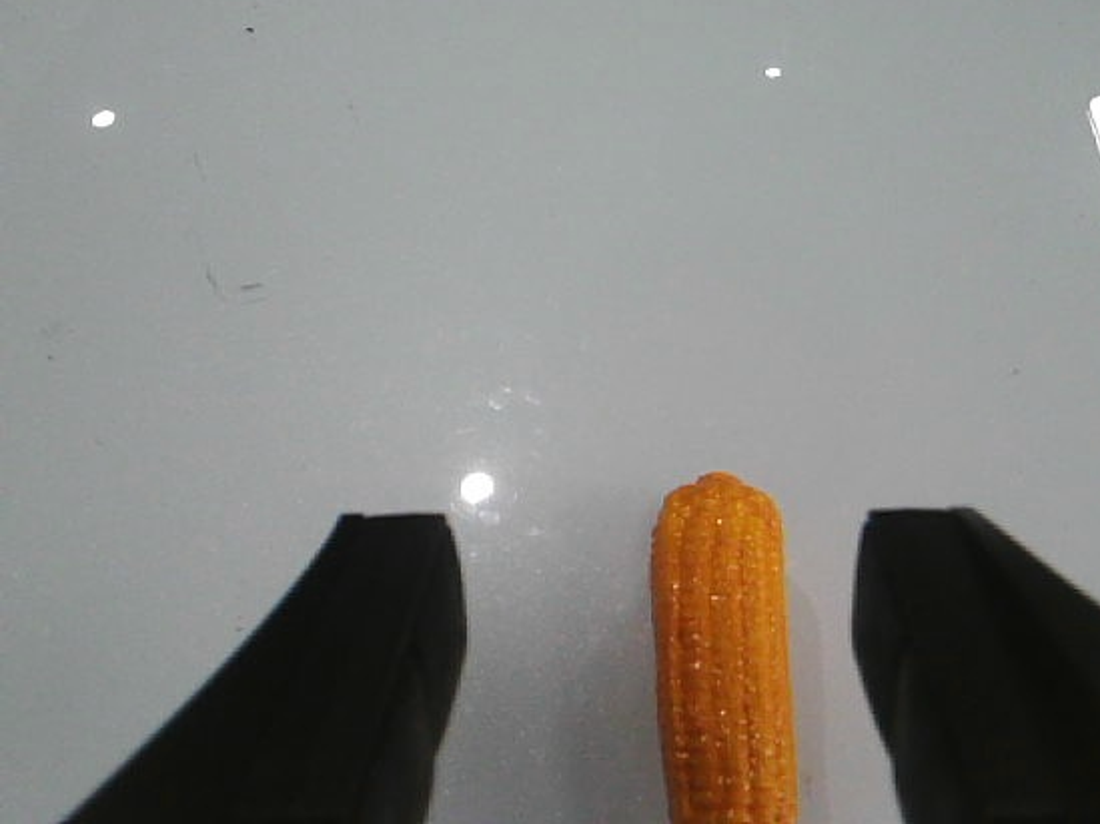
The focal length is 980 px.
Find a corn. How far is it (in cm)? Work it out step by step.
Position in the image: (718, 598)
Opposite edges: (657, 654), (785, 646)
Apparent size = sqrt((785 - 657)**2 + (654 - 646)**2) = 128 px
Actual size ~ 4.0 cm
Distance = focal length * actual size / apparent size = 980 * 4.0 / 128 = 30.6 cm
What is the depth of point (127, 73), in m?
0.606
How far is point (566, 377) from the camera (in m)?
0.433
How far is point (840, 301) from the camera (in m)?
0.448
